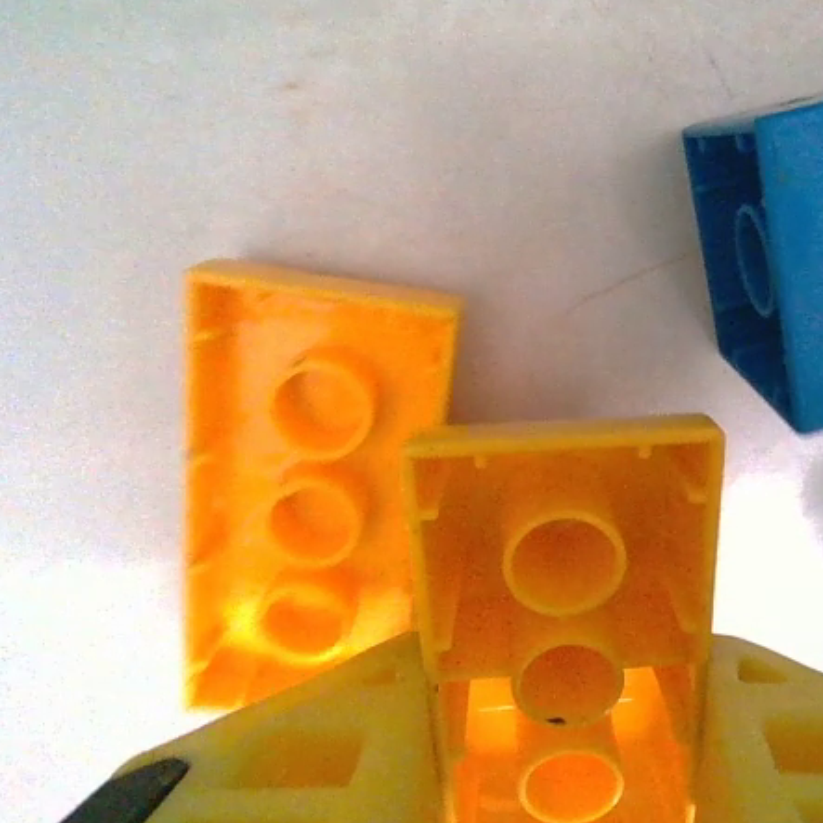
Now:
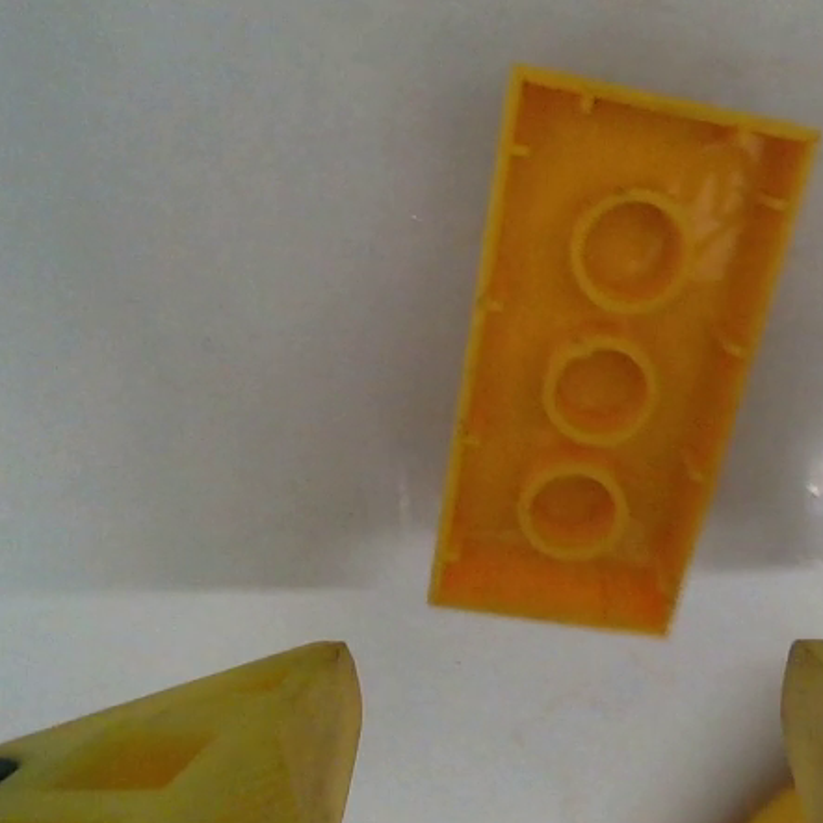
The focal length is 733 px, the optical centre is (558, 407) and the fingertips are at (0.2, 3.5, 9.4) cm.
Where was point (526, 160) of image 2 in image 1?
[213, 341]
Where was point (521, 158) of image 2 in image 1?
[207, 341]
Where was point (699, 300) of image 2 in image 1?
[382, 445]
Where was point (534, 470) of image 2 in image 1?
[268, 587]
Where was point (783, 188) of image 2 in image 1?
[436, 356]
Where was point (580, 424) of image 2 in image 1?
[298, 550]
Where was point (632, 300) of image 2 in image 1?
[324, 449]
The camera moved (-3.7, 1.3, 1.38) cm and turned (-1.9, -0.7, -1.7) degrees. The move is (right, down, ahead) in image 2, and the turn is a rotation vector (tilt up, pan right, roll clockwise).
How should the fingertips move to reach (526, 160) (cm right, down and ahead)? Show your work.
Same point in image 1: (213, 341)
Lens distortion: small
Without the rotation = (213, 341) rotated by (1.9, 0.7, 1.7) degrees = (225, 307)
Parallax in x = 225 − 526 = -301 px
Pixels from centre = 225 − 558 = -333 px
Depth = (focal length × move right − pixels from centre × move ahead) ÷ parallax = (733 × (-3.7) − (-333) × 1.38) ÷ (-301) = (-2712.1 − (-459.54)) ÷ (-301) = -2252.56 ÷ (-301) = 7.5 cm
Right of the camera = (x − centre x) × depth ÷ focal length = (526 − 558) × 7.5 ÷ 733 = -0.3 cm
Down from the camera = (y − centre y) × depth ÷ focal length = (160 − 407) × 7.5 ÷ 733 = -2.5 cm
Offset = (right, down, depth) − fingertips = (-0.3, -2.5, 7.5) − (0.2, 3.5, 9.4) = (-0.5, -6.0, -1.9) cm
Between the fingers? no
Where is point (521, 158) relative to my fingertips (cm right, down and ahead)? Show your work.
Same point in image 1: (207, 341)
Lens distortion: small
Without the rotation = (207, 341) rotated by (1.9, 0.7, 1.7) degrees = (219, 307)
Parallax in x = 219 − 521 = -302 px
Pixels from centre = 219 − 558 = -339 px
Depth = (focal length × move right − pixels from centre × move ahead) ÷ parallax = (733 × (-3.7) − (-339) × 1.38) ÷ (-302) = (-2712.1 − (-467.82)) ÷ (-302) = -2244.28 ÷ (-302) = 7.4 cm
Right of the camera = (x − centre x) × depth ÷ focal length = (521 − 558) × 7.4 ÷ 733 = -0.4 cm
Down from the camera = (y − centre y) × depth ÷ focal length = (158 − 407) × 7.4 ÷ 733 = -2.5 cm
Offset = (right, down, depth) − fingertips = (-0.4, -2.5, 7.4) − (0.2, 3.5, 9.4) = (-0.6, -6.0, -2.0) cm
Between the fingers? no
